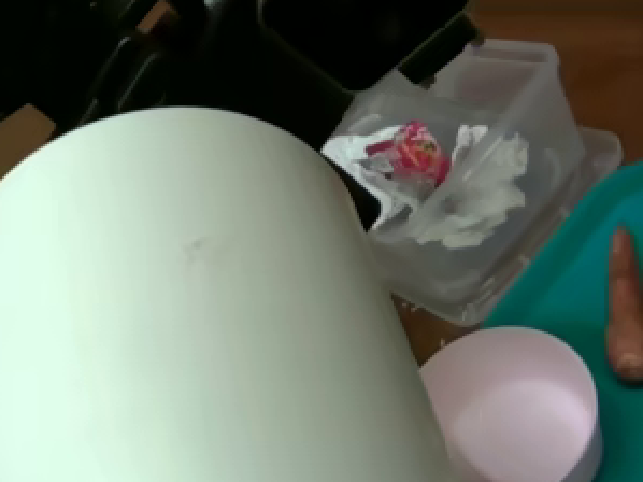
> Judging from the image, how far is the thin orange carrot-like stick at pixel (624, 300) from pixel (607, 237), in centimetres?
7.8
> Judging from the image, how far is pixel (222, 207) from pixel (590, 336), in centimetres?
43.3
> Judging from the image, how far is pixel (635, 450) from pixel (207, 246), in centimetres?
39.8
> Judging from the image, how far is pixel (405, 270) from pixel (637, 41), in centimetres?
29.1
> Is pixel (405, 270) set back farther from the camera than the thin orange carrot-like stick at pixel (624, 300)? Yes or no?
yes
